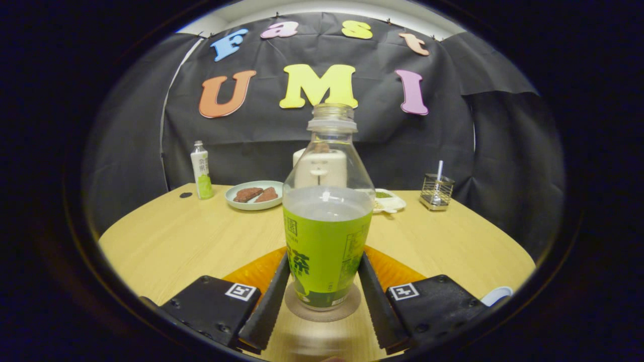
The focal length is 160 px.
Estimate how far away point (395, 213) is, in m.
0.420
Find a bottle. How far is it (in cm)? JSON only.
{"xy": [327, 191], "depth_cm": 9.6}
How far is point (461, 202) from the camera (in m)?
0.696
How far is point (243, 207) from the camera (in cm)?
36.8
